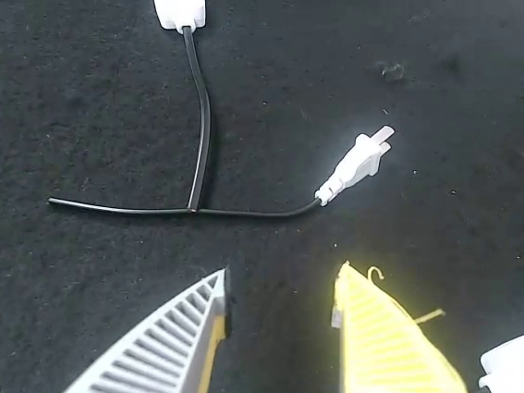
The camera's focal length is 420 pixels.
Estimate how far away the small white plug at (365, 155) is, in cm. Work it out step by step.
Actual size ≈ 4.7 cm
Edges: (334, 197), (387, 126)
Size in pixels = √((387 - 334)² + (197 - 126)²) = 89 px
Depth = focal length × actual size / size in pixels = 420 × 4.7 / 89 = 22.2 cm
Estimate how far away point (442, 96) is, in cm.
27.0
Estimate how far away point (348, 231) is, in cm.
21.0
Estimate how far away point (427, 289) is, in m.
0.199
